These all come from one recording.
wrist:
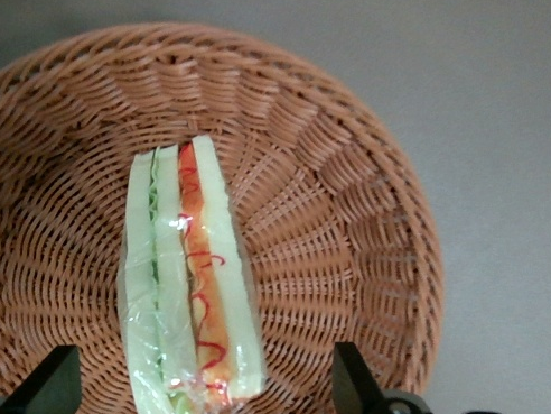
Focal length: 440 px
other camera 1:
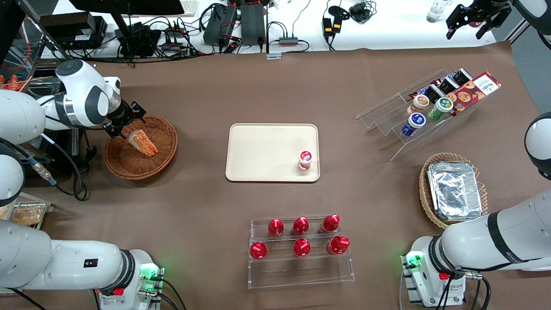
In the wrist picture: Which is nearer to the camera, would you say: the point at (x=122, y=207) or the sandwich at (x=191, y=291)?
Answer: The sandwich at (x=191, y=291)
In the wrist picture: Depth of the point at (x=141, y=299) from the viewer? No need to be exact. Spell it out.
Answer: One hundred ninety-eight millimetres
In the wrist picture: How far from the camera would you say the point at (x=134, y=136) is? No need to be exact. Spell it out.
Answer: Two hundred fifty-five millimetres
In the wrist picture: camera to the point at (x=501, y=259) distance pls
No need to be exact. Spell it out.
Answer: Two hundred ninety-eight millimetres
